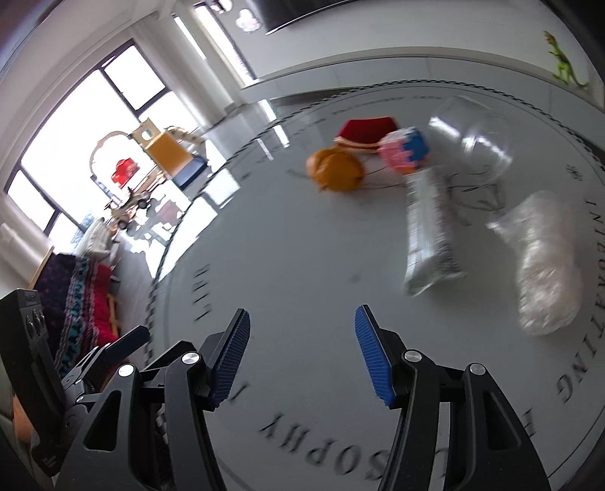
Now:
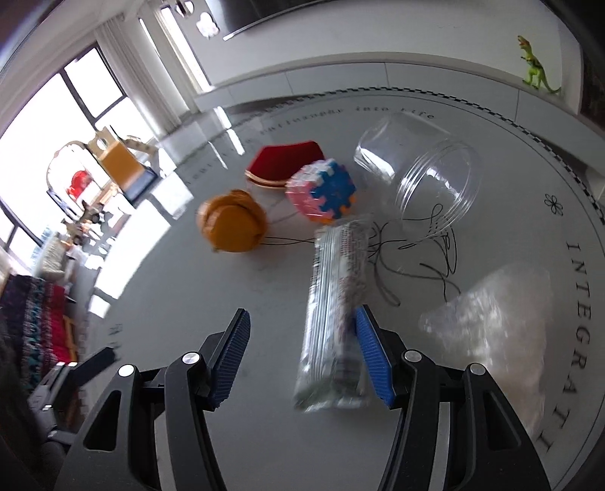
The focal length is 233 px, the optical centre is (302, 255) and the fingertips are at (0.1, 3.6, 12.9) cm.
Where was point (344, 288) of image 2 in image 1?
[437, 202]
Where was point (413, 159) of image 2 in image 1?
[471, 126]
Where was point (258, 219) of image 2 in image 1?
[359, 166]
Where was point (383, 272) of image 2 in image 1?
[455, 206]
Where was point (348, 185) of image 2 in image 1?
[423, 147]
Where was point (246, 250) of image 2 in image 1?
[348, 190]
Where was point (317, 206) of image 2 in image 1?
[406, 158]
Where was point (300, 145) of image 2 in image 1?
[379, 119]
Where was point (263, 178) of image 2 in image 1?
[354, 141]
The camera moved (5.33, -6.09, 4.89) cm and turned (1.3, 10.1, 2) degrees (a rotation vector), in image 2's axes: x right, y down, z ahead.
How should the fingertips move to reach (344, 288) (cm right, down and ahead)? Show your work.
Same point in image 1: (437, 202)
Lens distortion: too large to triangulate
Depth by eye ~ 13.2 cm
Right of the camera = (x - centre x) * depth / focal length = (344 - 302) * 13.2 / 233 = 2.4 cm
Down from the camera = (y - centre y) * depth / focal length = (288 - 255) * 13.2 / 233 = 1.9 cm
From the fingertips = (right, down, depth) - fingertips = (2.4, 1.9, 13.2) - (0.1, 3.6, 12.9) = (2.3, -1.7, 0.3) cm
If I closed now, would that point be between the fingertips? maybe
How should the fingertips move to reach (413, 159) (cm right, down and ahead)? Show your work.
Same point in image 1: (471, 126)
Lens distortion: too large to triangulate
Depth by eye ~ 12.3 cm
Right of the camera ~ 6.9 cm
Down from the camera ~ -5.9 cm
From the fingertips = (right, down, depth) - fingertips = (6.9, -5.9, 12.3) - (0.1, 3.6, 12.9) = (6.8, -9.5, -0.6) cm
If I closed now, would that point be between the fingertips? no
